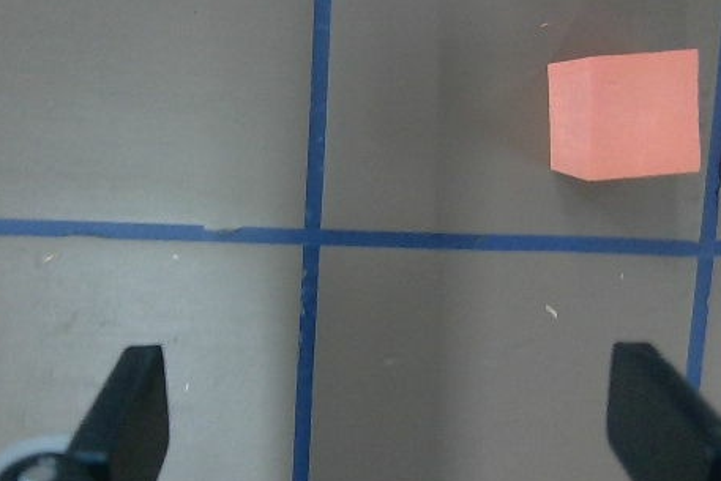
Where's the orange block at column 623, row 112 relative to the claw, left or right?
right

how far do the fingers have to go forward to get to the orange block at column 623, row 112
Answer in cm.
23.2

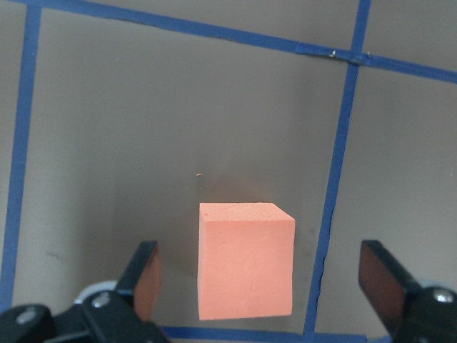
how far do the fingers have to go forward to get to the block at column 245, row 239
Answer in cm.
4.2

